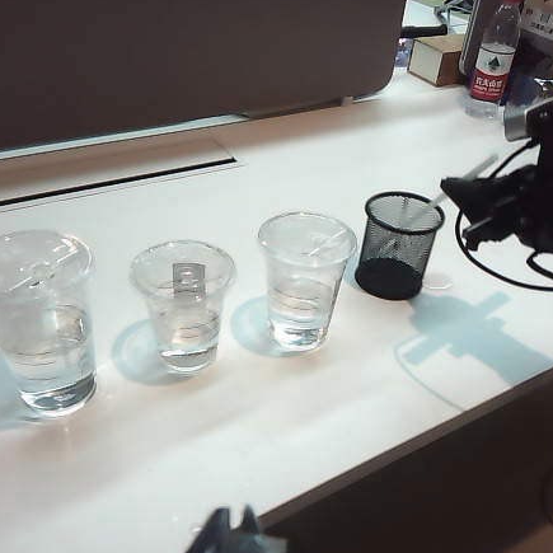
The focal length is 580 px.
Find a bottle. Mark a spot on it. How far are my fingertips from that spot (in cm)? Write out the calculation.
Where the fingertips would meet: at (234, 531), depth ≈ 9.5 cm
Bottle: at (498, 45), depth ≈ 108.3 cm
Forward = object depth − fingertip depth = 108.3 − 9.5 = 98.8 cm
Right of the fingertips ≈ 39.8 cm
Down from the fingertips ≈ -51.4 cm
Total distance = √(forward² + right² + down²) = √(98.8² + 39.8² + (-51.4)²) = 118.3 cm
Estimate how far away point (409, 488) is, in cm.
137.7
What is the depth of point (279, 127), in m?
1.061
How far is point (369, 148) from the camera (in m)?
1.022
